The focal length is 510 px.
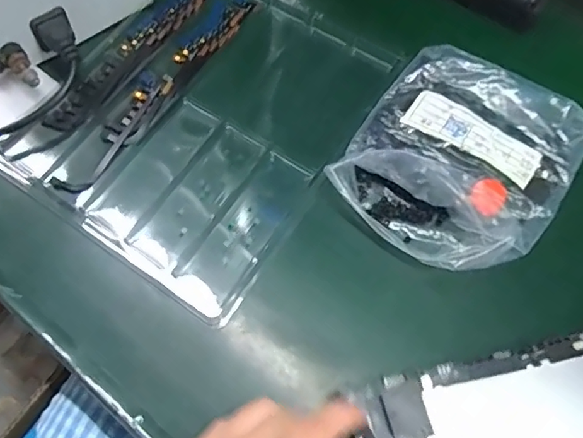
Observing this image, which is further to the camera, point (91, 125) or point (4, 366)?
point (4, 366)

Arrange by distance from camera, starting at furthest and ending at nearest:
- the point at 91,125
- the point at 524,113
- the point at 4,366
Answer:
the point at 4,366 → the point at 524,113 → the point at 91,125

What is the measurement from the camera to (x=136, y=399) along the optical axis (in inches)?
12.20

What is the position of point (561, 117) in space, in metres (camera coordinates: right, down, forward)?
(0.201, -0.077, 0.408)

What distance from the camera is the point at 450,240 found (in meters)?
0.364

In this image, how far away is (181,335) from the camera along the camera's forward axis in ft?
1.059

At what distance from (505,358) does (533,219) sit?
11.2cm

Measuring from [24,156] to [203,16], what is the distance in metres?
0.194

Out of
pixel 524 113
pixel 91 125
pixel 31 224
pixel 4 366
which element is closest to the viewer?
pixel 31 224

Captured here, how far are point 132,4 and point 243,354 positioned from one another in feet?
0.999

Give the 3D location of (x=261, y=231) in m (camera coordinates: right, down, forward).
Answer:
(-0.023, 0.009, 0.357)

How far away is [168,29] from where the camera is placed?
42.1cm

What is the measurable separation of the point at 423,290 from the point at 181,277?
6.39 inches

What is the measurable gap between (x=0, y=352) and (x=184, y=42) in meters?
0.572

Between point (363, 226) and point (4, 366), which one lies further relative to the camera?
point (4, 366)

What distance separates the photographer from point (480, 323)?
343 mm

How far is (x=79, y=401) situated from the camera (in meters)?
0.420

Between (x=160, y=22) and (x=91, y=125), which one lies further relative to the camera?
(x=160, y=22)

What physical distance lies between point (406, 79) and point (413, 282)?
0.535ft

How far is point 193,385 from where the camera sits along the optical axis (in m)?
0.318

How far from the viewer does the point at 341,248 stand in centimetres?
35.9

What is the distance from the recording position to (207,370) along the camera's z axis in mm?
320

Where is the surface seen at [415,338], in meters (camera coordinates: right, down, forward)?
(0.078, 0.077, 0.343)
